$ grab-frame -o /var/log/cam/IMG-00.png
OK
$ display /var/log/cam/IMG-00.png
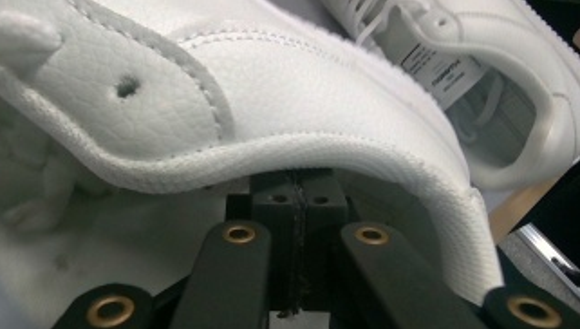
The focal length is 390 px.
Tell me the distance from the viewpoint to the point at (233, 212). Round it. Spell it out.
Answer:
nine centimetres
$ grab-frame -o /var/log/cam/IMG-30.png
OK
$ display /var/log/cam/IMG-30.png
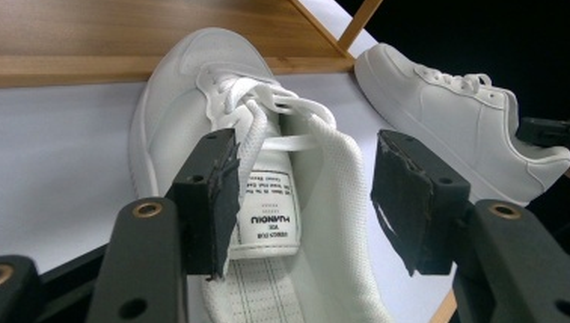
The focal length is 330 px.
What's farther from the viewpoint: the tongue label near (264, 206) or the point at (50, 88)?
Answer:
the point at (50, 88)
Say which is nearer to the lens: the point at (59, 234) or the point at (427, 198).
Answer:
the point at (427, 198)
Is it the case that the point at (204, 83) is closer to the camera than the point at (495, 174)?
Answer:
yes
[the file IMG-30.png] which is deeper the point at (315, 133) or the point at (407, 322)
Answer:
the point at (407, 322)
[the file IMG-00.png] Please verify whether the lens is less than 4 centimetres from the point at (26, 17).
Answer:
no
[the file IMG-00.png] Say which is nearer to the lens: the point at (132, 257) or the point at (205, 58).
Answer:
the point at (205, 58)
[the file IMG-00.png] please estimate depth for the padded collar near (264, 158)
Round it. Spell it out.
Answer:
nine centimetres
